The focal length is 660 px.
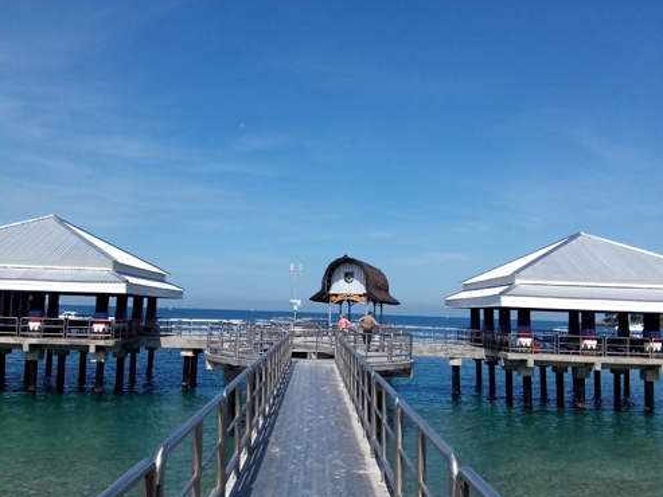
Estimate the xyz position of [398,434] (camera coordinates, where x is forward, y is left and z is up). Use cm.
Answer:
(620, -63, -176)

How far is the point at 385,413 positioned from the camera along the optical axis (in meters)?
7.85

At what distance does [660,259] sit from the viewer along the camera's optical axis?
107ft

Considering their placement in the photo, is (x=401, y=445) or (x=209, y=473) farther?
(x=209, y=473)

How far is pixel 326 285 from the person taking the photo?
1350 inches

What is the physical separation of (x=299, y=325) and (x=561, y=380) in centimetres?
1261

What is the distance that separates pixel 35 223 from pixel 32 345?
9.18 meters

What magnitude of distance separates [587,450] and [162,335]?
62.4 ft

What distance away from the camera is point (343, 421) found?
11.3 meters

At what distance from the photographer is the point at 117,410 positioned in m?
25.0

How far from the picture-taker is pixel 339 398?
550 inches

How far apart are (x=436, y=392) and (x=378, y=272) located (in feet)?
23.8

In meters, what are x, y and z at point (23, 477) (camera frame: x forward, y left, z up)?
(14.58, 6.99, -5.21)

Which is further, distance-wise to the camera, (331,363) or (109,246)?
(109,246)

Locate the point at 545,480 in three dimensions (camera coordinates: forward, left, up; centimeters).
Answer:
(1661, -536, -582)

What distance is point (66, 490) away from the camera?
13583mm

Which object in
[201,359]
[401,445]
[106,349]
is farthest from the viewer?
[201,359]

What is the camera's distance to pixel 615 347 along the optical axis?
2806cm

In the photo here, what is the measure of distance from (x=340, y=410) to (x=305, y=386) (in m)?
3.52

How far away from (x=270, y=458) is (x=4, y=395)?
22927 millimetres

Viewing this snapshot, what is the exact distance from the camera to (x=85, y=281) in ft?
89.4

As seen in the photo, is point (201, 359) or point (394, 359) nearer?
point (394, 359)

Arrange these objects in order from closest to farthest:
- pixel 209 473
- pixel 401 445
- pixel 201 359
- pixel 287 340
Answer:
pixel 401 445, pixel 209 473, pixel 287 340, pixel 201 359
